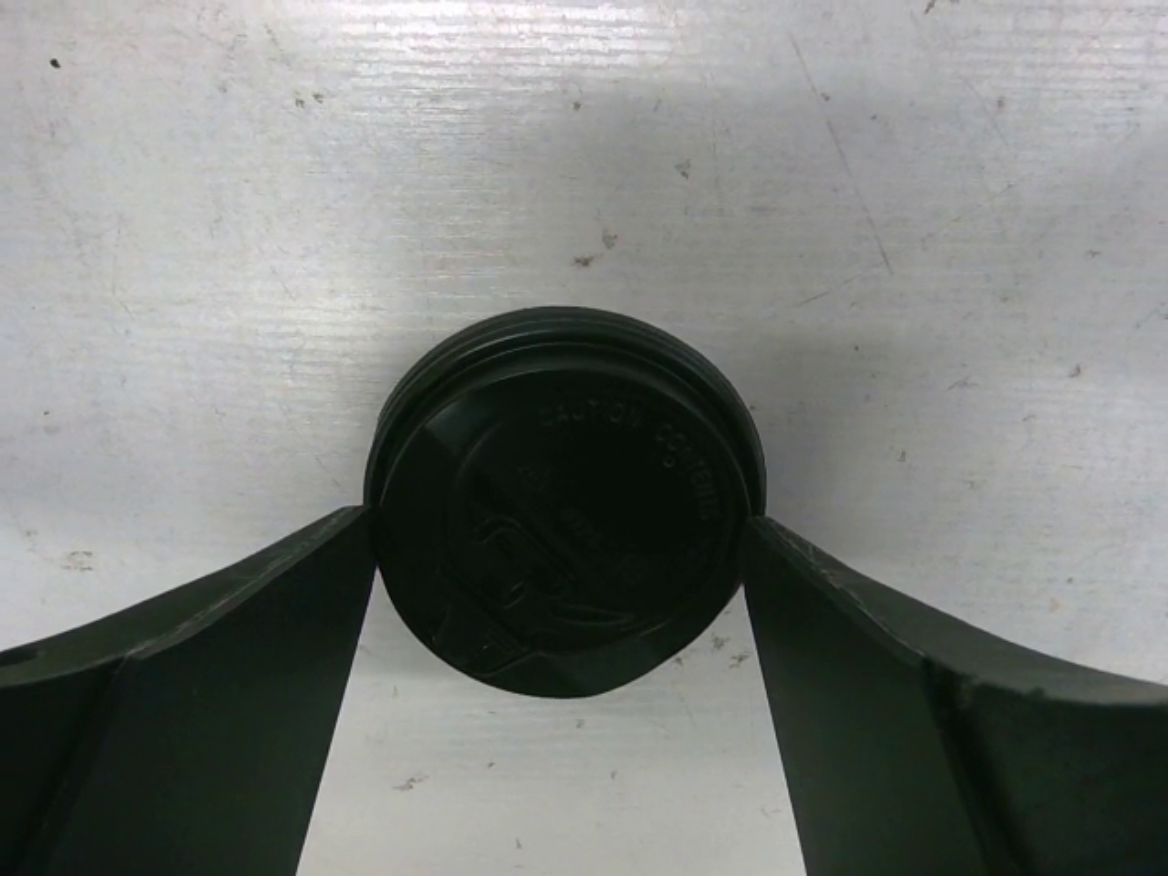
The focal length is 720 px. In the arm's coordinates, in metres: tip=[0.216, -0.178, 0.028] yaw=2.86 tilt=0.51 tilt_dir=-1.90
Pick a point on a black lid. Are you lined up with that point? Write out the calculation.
Black lid: at (566, 482)
Where the gripper would land: (556, 528)
Error right in the picture ≈ 0.002 m
Error up in the picture ≈ 0.011 m
Picture right, in the arm's axes = (cos(yaw), sin(yaw)) = (cos(2.86), sin(2.86)) = (-0.961, 0.278)
Picture up, in the arm's axes = (-sin(yaw), cos(yaw)) = (-0.278, -0.961)
Move = error right × picture right + error up × picture up = 0.002 × (-0.961, 0.278) + 0.011 × (-0.278, -0.961) = (-0.005, -0.010) m
Target = tip + move = (0.216, -0.178) + (-0.005, -0.010) = (0.211, -0.188) m
Distance to move = √((-0.005)² + (-0.010)²) = 0.011 m
Lined up (within 0.02 m)? 0.011 < 0.02, so yes
